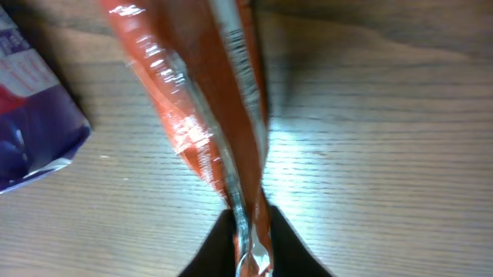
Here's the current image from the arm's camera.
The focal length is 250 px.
(1) If the robot's leftward approach in the camera view was meant to end in line with the packet at (45, 129), which error did it make, overshot or stopped short?
a. stopped short
b. overshot
Solution: a
(2) From the camera's view, which side of the gripper is the packet at (45, 129) not on, right or left?
a. left
b. right
Solution: b
